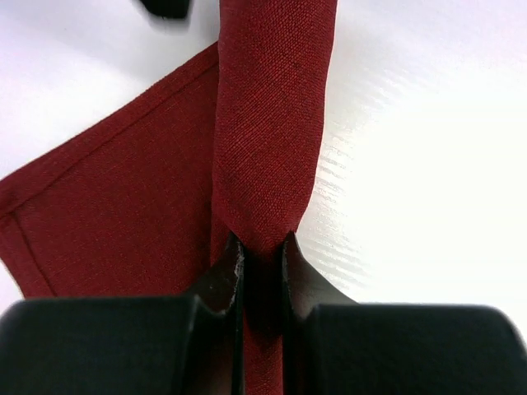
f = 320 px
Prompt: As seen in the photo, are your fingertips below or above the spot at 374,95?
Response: below

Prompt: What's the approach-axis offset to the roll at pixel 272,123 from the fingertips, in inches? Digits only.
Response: 0.7

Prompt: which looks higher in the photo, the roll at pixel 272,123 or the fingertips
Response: the roll at pixel 272,123

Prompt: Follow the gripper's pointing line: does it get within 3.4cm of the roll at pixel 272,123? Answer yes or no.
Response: no

